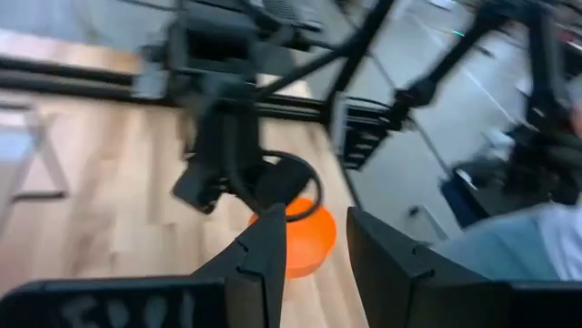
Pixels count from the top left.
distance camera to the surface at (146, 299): 35 millimetres
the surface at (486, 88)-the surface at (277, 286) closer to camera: the surface at (277, 286)
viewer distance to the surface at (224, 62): 289 millimetres
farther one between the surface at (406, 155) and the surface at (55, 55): the surface at (406, 155)
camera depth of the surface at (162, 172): 532 millimetres
